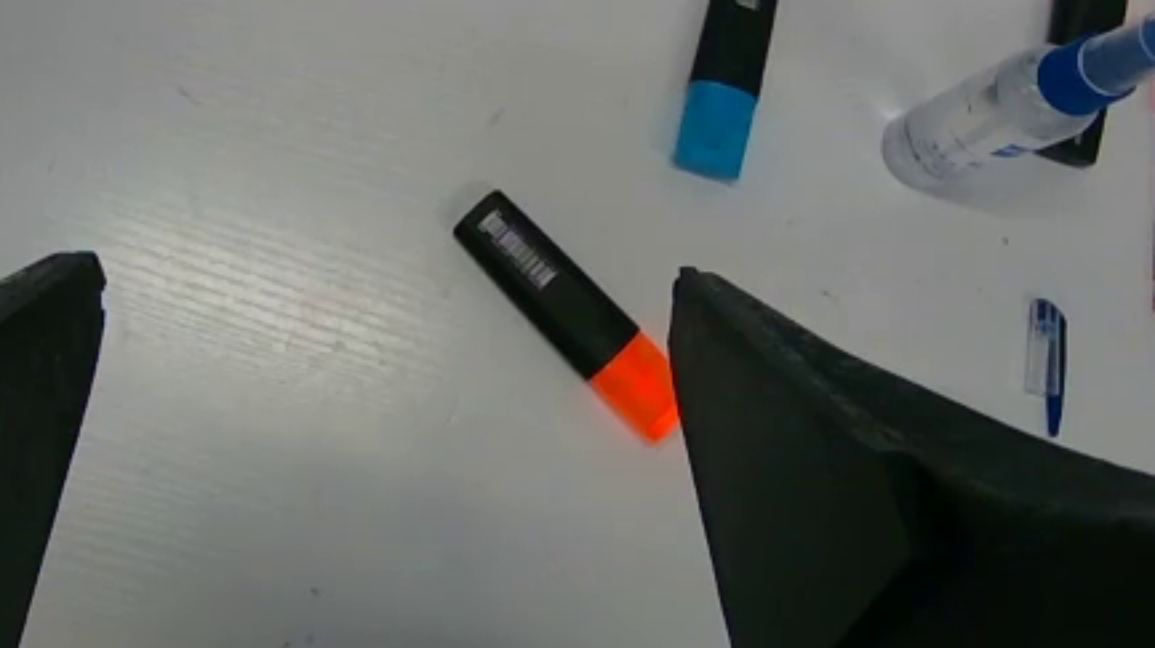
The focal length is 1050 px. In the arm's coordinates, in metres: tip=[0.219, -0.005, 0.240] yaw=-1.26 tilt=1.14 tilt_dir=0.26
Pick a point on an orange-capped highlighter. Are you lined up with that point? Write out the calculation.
Orange-capped highlighter: pixel (590, 332)
Going straight down, the gripper lands at: (339, 383)
Gap right in the picture ≈ 0.088 m
Gap up in the picture ≈ 0.018 m
Picture right, in the arm's axes = (cos(yaw), sin(yaw)) = (cos(-1.26), sin(-1.26)) = (0.306, -0.952)
Picture up, in the arm's axes = (-sin(yaw), cos(yaw)) = (0.952, 0.306)
Move = gap right × picture right + gap up × picture up = 0.088 × (0.306, -0.952) + 0.018 × (0.952, 0.306) = (0.044, -0.078) m
New position = tip + move = (0.219, -0.005) + (0.044, -0.078) = (0.263, -0.083) m
Length of the move = √(0.044² + (-0.078)²) = 0.090 m
Lined up (within 0.02 m)? 0.090 ≥ 0.02, so no
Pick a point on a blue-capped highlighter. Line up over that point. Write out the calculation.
Blue-capped highlighter: pixel (726, 78)
Going straight down, the gripper lands at: (339, 383)
Gap right in the picture ≈ 0.143 m
Gap up in the picture ≈ 0.114 m
Picture right, in the arm's axes = (cos(yaw), sin(yaw)) = (cos(-1.26), sin(-1.26)) = (0.306, -0.952)
Picture up, in the arm's axes = (-sin(yaw), cos(yaw)) = (0.952, 0.306)
Move = gap right × picture right + gap up × picture up = 0.143 × (0.306, -0.952) + 0.114 × (0.952, 0.306) = (0.152, -0.101) m
New position = tip + move = (0.219, -0.005) + (0.152, -0.101) = (0.371, -0.106) m
Length of the move = √(0.152² + (-0.101)²) = 0.182 m
Lined up before moving (within 0.02 m)? 0.182 ≥ 0.02, so no
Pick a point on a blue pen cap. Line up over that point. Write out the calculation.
Blue pen cap: pixel (716, 132)
Going straight down, the gripper lands at: (339, 383)
Gap right in the picture ≈ 0.137 m
Gap up in the picture ≈ 0.094 m
Picture right, in the arm's axes = (cos(yaw), sin(yaw)) = (cos(-1.26), sin(-1.26)) = (0.306, -0.952)
Picture up, in the arm's axes = (-sin(yaw), cos(yaw)) = (0.952, 0.306)
Move = gap right × picture right + gap up × picture up = 0.137 × (0.306, -0.952) + 0.094 × (0.952, 0.306) = (0.131, -0.102) m
New position = tip + move = (0.219, -0.005) + (0.131, -0.102) = (0.350, -0.107) m
Length of the move = √(0.131² + (-0.102)²) = 0.166 m
Lined up before moving (within 0.02 m)? 0.166 ≥ 0.02, so no
